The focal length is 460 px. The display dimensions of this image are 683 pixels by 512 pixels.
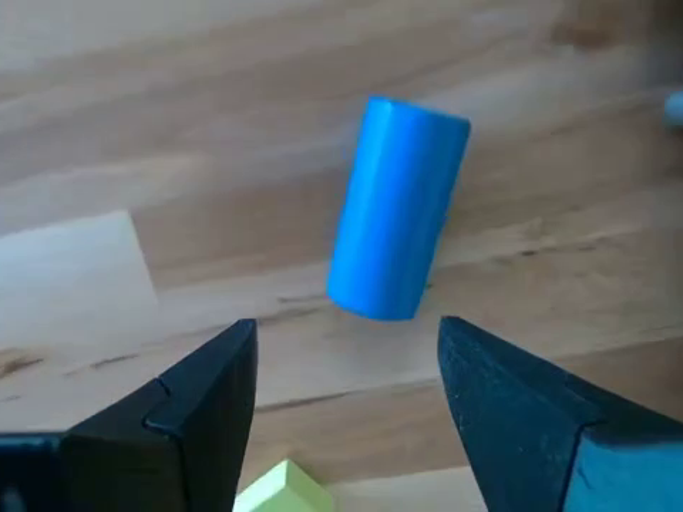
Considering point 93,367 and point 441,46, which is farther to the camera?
point 93,367

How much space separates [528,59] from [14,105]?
0.547 feet

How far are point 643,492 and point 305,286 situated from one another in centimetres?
12.4

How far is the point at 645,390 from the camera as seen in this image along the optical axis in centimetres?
17.9

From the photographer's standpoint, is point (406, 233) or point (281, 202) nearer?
point (406, 233)

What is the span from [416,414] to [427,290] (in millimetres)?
52

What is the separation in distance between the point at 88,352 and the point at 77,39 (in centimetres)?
11.3

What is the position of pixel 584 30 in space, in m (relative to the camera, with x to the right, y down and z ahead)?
(0.072, -0.067, 0.143)

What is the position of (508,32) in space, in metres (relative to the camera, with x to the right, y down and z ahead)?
(0.050, -0.067, 0.142)

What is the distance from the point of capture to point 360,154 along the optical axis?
0.448ft

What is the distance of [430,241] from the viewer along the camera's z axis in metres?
0.139

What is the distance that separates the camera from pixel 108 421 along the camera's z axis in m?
0.058

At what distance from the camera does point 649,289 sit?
0.168 meters

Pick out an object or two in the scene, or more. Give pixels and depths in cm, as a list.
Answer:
- blue cylinder (399, 206): 13.4 cm

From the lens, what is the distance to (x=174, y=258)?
0.534 ft

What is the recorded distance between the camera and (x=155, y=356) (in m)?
0.174

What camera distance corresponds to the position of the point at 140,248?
0.161 meters

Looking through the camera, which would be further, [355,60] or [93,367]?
[93,367]
